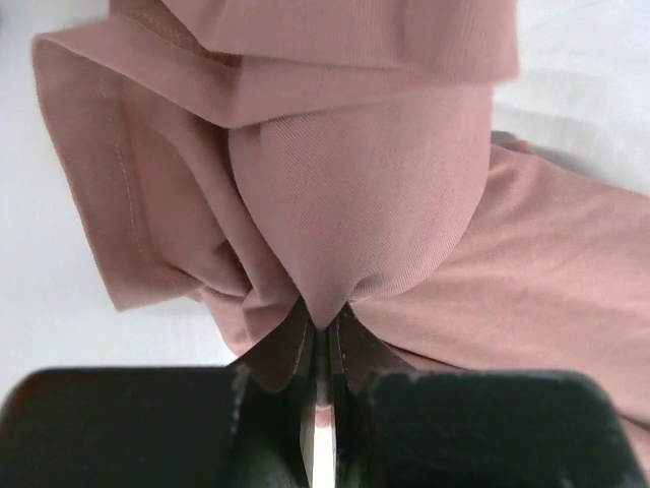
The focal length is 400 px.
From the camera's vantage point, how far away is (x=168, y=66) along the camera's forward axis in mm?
124

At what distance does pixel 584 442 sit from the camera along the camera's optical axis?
28mm

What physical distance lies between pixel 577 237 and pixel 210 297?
0.158m

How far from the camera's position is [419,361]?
18.8 centimetres

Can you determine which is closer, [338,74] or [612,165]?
[338,74]

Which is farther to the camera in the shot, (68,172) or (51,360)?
(51,360)

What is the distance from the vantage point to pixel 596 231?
16.5 centimetres

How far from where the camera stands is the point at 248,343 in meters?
0.180

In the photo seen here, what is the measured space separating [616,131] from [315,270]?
0.430 feet

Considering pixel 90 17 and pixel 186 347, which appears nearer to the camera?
pixel 90 17

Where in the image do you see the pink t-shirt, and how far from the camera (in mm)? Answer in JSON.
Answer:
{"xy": [355, 204], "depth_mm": 138}

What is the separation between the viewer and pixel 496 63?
0.128m

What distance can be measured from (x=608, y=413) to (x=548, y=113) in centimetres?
14.9

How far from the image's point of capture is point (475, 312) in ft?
0.584

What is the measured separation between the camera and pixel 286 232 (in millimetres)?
139

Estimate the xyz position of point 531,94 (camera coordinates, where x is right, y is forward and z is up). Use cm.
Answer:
(7.8, 14.5, 5.6)

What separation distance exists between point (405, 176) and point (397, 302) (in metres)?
0.060

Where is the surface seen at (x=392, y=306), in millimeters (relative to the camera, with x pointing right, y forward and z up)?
(32, 176, -27)
